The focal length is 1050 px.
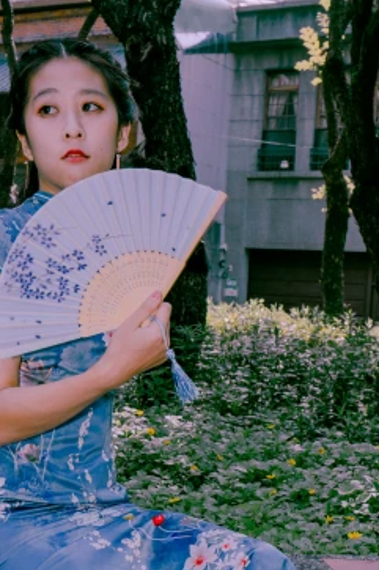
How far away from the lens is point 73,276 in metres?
1.91

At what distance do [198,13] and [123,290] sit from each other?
2051cm

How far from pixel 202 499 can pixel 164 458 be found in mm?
787

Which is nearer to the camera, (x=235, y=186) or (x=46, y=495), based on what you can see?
(x=46, y=495)

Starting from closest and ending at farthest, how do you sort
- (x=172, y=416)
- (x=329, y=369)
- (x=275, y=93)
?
1. (x=172, y=416)
2. (x=329, y=369)
3. (x=275, y=93)

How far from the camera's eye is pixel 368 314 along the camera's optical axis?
21047mm

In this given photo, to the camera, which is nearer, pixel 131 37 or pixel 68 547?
pixel 68 547

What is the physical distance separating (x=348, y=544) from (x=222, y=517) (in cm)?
52

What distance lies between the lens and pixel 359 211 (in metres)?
9.96

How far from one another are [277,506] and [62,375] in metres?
2.08

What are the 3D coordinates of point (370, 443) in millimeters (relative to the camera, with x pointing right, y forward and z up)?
(986, 5659, -859)

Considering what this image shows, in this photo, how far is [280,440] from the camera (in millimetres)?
5108

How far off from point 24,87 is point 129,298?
1.81ft

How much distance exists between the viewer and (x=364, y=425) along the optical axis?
6.01 metres

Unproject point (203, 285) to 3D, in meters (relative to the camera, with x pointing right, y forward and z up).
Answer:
(0.10, 7.61, -0.01)

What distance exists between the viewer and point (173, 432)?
17.0 feet

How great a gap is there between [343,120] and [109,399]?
28.8ft

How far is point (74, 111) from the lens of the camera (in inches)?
85.5

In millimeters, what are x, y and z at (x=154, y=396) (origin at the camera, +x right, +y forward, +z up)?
(-212, 6392, -677)

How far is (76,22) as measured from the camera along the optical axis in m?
22.2

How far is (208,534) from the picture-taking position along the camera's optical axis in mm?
1868

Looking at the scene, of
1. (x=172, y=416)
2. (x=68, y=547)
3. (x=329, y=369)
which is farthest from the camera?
(x=329, y=369)

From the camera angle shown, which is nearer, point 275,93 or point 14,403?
point 14,403
